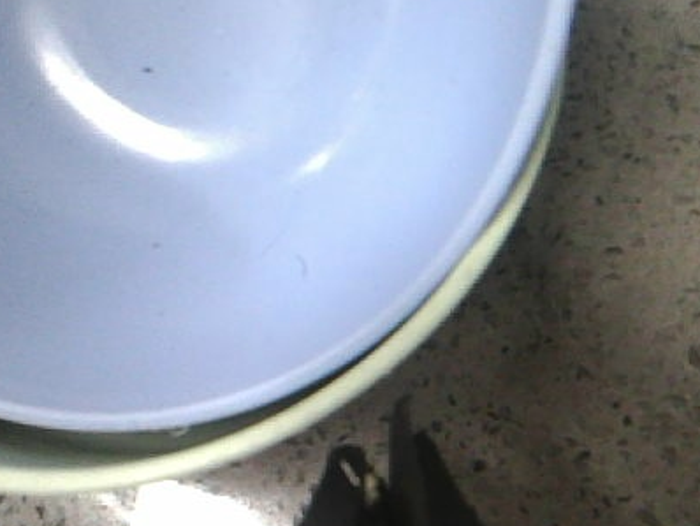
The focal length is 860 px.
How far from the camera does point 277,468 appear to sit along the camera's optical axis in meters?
0.162

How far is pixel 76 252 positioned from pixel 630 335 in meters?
0.100

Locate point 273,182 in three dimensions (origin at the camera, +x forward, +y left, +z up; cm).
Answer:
(15.1, 1.3, 1.4)

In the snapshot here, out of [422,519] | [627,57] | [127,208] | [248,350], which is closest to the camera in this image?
[422,519]

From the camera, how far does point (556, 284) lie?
16.5cm

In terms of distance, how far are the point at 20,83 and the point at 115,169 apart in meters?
0.024

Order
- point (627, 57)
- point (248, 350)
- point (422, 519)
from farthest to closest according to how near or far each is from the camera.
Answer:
point (627, 57) > point (248, 350) > point (422, 519)

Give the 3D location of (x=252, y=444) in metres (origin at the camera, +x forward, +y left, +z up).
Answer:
(0.107, 0.012, -0.022)

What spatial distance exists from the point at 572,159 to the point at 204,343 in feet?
0.280

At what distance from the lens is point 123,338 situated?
0.431 ft

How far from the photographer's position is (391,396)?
0.163 meters

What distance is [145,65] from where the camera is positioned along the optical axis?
16.5cm

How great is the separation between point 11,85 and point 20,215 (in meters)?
0.027

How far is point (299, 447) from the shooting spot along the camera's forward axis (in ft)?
0.534

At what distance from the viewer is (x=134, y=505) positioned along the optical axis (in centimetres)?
16.4

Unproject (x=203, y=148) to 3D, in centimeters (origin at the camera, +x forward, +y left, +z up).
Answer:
(16.0, 2.7, 2.1)

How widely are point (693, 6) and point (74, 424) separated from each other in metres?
0.143

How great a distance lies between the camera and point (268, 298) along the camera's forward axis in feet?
0.427

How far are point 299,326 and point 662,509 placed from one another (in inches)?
3.02

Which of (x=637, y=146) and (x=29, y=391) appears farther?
(x=637, y=146)

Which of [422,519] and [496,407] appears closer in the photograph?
[422,519]

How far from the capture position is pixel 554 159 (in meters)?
0.172

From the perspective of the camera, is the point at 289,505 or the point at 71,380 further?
the point at 289,505
